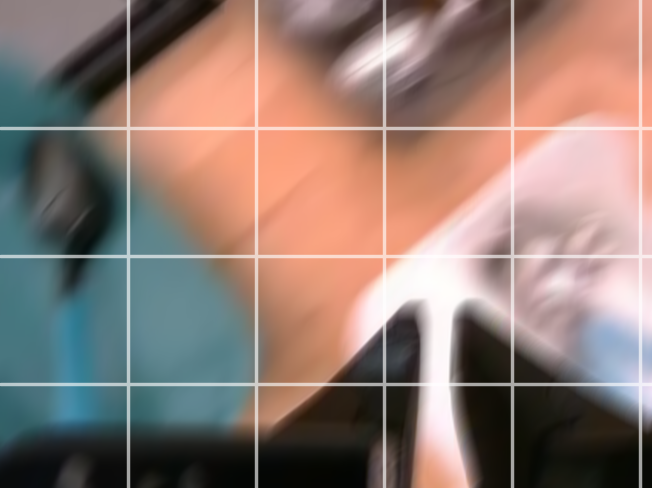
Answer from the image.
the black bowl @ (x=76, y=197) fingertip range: 235 millimeters.
